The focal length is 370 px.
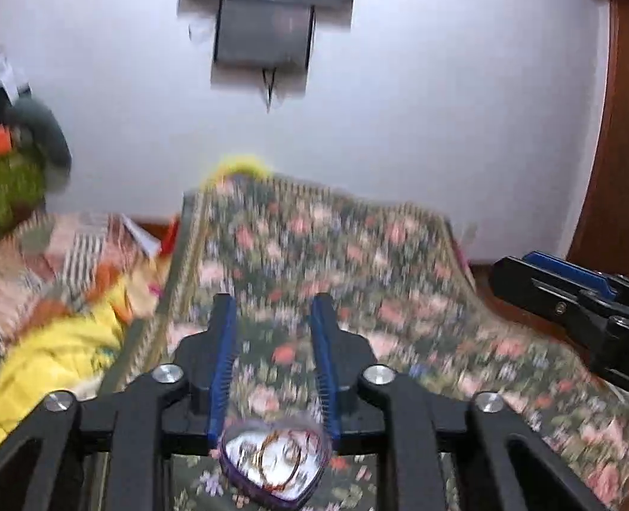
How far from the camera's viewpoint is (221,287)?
0.661 meters

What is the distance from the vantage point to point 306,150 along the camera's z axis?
1.612 m

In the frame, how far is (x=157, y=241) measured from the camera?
40.68 inches

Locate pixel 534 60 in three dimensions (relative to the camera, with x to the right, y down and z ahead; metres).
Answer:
(1.257, -1.012, 1.547)

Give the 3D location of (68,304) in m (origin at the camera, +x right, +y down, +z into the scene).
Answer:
(-0.553, 0.128, 0.700)

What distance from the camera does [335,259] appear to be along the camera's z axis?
2.685 ft

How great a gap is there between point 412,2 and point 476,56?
1.398 feet

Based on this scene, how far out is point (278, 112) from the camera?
4.964ft

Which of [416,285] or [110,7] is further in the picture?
[110,7]

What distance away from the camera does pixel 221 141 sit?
1.534m

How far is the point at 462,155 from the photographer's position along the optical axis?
1736 millimetres

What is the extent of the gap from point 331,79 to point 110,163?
3.586ft

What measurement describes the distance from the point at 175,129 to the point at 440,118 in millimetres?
1254

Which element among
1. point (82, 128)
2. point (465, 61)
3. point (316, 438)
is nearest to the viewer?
point (316, 438)

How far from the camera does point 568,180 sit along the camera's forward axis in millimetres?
1920

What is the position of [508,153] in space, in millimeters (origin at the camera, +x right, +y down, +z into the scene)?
(1081, -526, 1767)

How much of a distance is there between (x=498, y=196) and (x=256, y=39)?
151.4 centimetres

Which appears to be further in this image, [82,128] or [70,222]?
[82,128]

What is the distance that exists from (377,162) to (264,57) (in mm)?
713

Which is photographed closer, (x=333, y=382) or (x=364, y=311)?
(x=333, y=382)

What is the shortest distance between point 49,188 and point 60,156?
0.817 ft

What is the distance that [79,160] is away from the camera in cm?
144.1

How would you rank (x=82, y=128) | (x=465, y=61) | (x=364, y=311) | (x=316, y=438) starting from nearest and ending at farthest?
(x=316, y=438) < (x=364, y=311) < (x=82, y=128) < (x=465, y=61)
